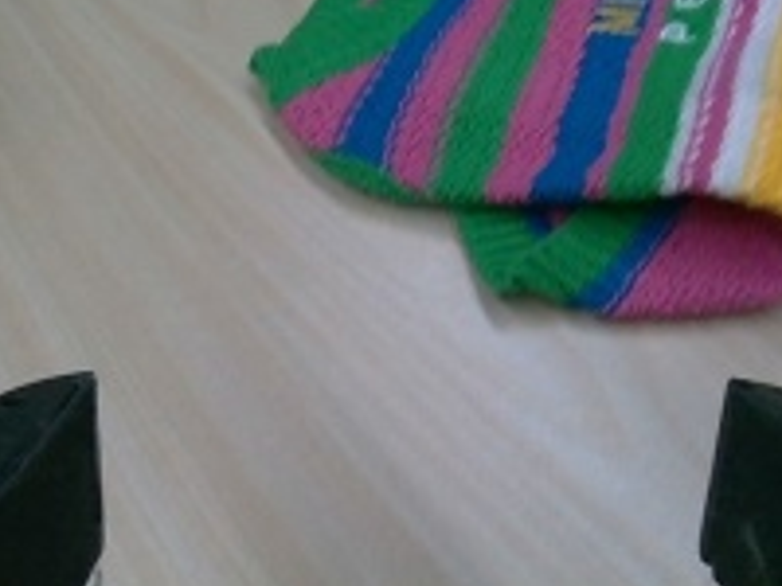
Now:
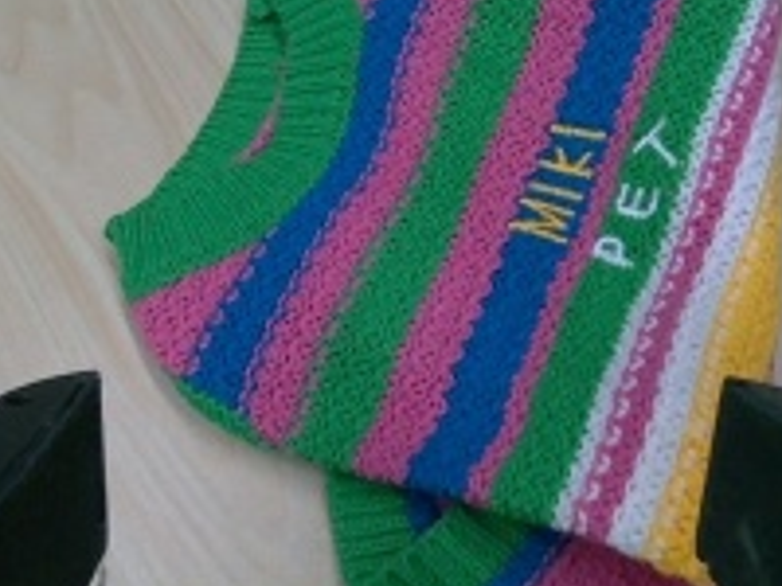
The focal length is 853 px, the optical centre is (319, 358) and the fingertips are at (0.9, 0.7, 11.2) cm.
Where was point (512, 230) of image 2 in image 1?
[591, 31]
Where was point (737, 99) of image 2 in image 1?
out of view
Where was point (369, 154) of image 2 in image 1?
out of view
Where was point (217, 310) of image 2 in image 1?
[356, 99]
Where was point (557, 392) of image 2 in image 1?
[647, 124]
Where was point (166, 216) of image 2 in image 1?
[303, 45]
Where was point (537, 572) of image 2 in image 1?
[647, 254]
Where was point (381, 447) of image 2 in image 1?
[506, 176]
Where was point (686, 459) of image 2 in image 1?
[763, 128]
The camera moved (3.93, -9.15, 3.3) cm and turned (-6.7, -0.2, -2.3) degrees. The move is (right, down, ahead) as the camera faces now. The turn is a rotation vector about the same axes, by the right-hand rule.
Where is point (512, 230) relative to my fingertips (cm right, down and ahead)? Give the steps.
Match in image 1: (591, 31)
Lens distortion: small
Corrected for the turn = (591, 31) rotated by (6.7, 0.2, 2.3) degrees = (625, -78)
Parallax in y = -78 - 230 = -308 px
Pixels from centre = -78 - 358 = -436 px
Depth = (focal length * move down - pixels from centre * move ahead) / parallax = (853 * (-9.15) - (-436) * 3.3) / (-308) = (-7804.95 - (-1438.8)) / (-308) = -6366.15 / (-308) = 20.7 cm
Right of the camera = (x - centre x) * depth / focal length = (512 - 319) * 20.7 / 853 = 4.7 cm
Down from the camera = (y - centre y) * depth / focal length = (230 - 358) * 20.7 / 853 = -3.1 cm
Offset = (right, down, depth) - fingertips = (4.7, -3.1, 20.7) - (0.9, 0.7, 11.2) = (3.8, -3.8, 9.5) cm
Would closing now pinch that exact spot? no
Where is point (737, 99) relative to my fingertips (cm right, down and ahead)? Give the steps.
Match in image 1: out of view, so can't triangulate
Estimated depth ~ 19.2 cm
Right of the camera = (x - centre x) * depth / focal length = (737 - 319) * 19.2 / 853 = 9.4 cm
Down from the camera = (y - centre y) * depth / focal length = (99 - 358) * 19.2 / 853 = -5.8 cm
Offset = (right, down, depth) - fingertips = (9.4, -5.8, 19.2) - (0.9, 0.7, 11.2) = (8.5, -6.5, 8.0) cm
Would closing now pinch that exact spot? no
